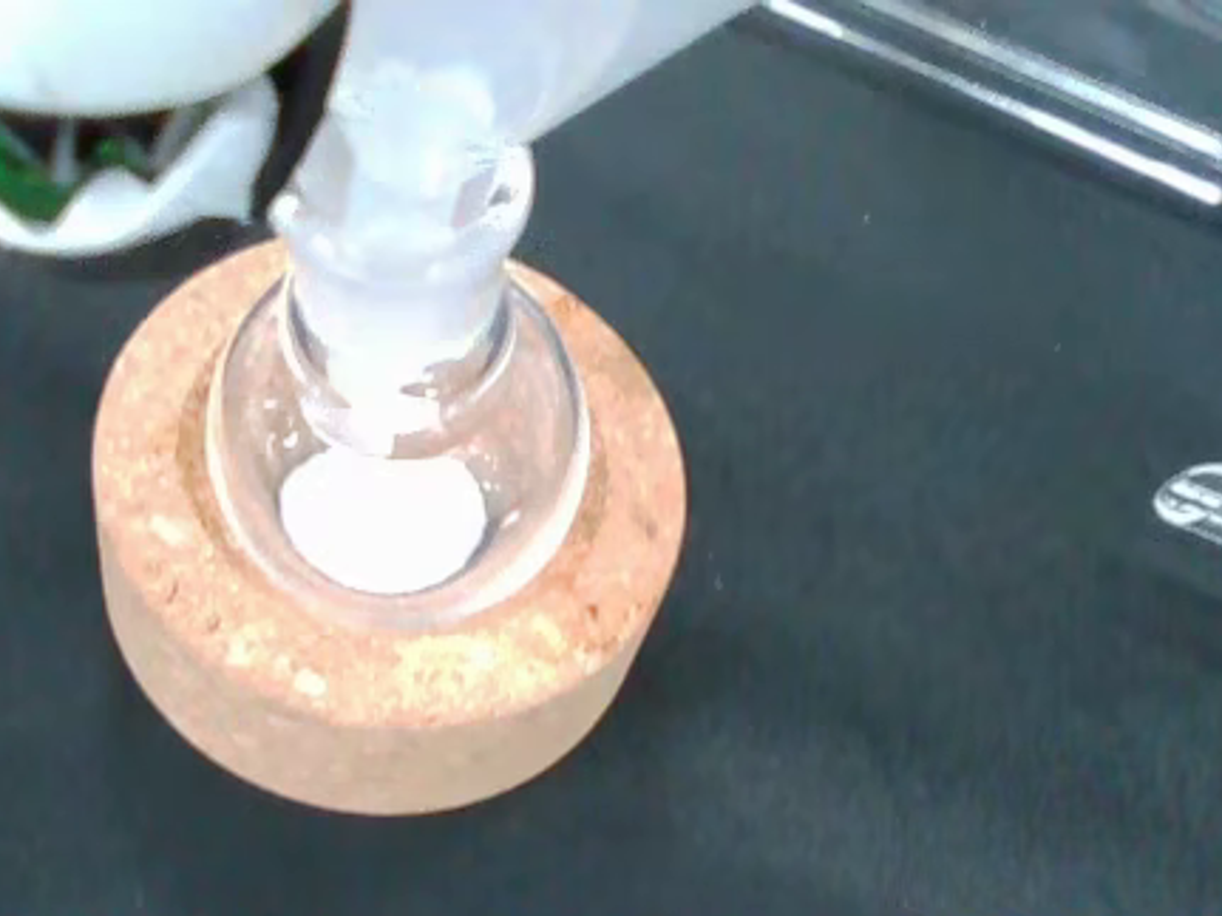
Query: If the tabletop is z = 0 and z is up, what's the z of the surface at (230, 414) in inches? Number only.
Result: 1.4
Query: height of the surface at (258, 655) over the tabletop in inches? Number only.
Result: 1.1
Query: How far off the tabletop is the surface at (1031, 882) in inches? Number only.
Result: 0.0
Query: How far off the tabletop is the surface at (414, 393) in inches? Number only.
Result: 2.1
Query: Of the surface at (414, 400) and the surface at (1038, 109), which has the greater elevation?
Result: surface at (414, 400)
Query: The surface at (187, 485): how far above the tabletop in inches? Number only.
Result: 1.2
